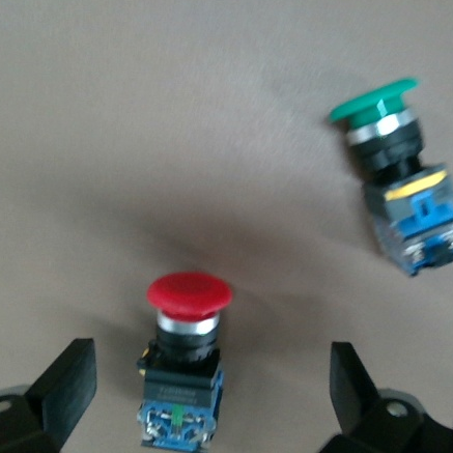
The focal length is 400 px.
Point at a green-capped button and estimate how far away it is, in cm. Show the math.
Position in the image: (401, 177)
Edge pixels: (368, 91), (436, 266)
Span in the image = √((436 − 368)² + (266 − 91)²) = 188 px
Actual span ≈ 7.7 cm
Depth = focal length × actual span / span in the image = 400 × 7.7 / 188 = 16.4 cm
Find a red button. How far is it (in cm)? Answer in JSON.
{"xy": [186, 354], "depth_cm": 18.2}
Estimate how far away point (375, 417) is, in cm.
10.2
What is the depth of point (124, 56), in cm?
19.4
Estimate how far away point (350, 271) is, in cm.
19.9
